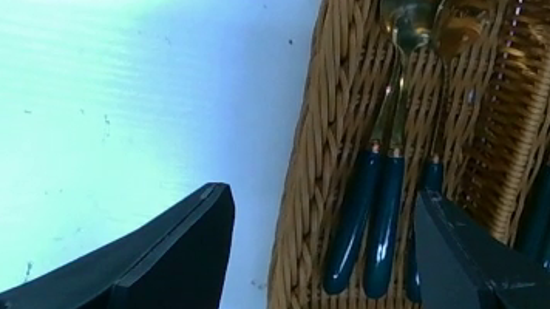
Was the camera aimed too far right to have the teal handle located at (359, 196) centred? no
Suppose a fan blew on the teal handle from the side that faces away from the centre of the picture. Which way would it get pushed, right or left? left
